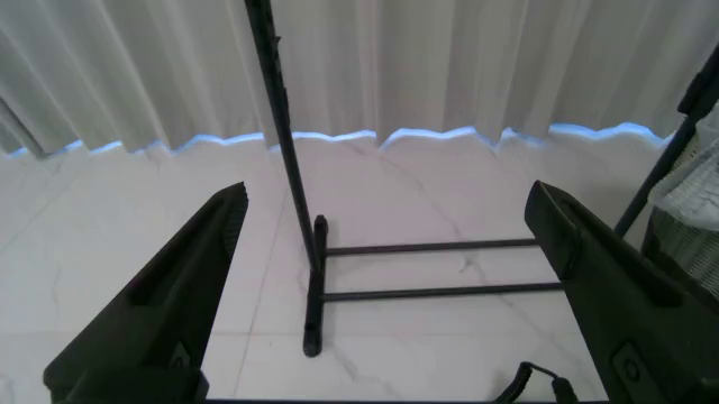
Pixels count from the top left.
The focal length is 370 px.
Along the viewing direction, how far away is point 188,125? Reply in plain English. Along the camera's viewing axis, point 188,125 is 142 cm out.
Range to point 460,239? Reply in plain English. From the viewpoint of this photo, point 460,239 is 101 cm away.
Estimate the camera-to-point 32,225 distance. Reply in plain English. Point 32,225 has a depth from the camera of 114 cm.
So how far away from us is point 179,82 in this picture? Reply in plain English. The estimated depth of point 179,82 from the camera is 131 cm.
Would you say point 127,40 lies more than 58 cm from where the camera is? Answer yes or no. yes
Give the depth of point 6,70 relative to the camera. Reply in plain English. In camera coordinates, point 6,70 has a depth of 122 cm.
